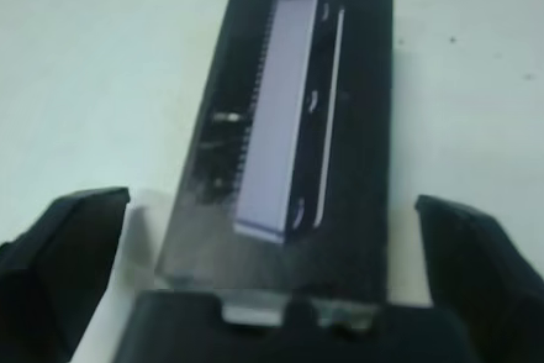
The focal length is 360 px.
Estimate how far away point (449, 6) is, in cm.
15.8
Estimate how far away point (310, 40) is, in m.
0.116
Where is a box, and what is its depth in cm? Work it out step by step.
Pixel: (280, 214)
Endpoints: (195, 131), (387, 143)
Size in pixels = √((387 − 195)² + (143 − 131)²) = 192 px
Physical size ≈ 5.5 cm
Distance from the camera = focal length × physical size / size in pixels = 360 × 5.5 / 192 = 10.3 cm
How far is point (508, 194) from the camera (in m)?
0.124
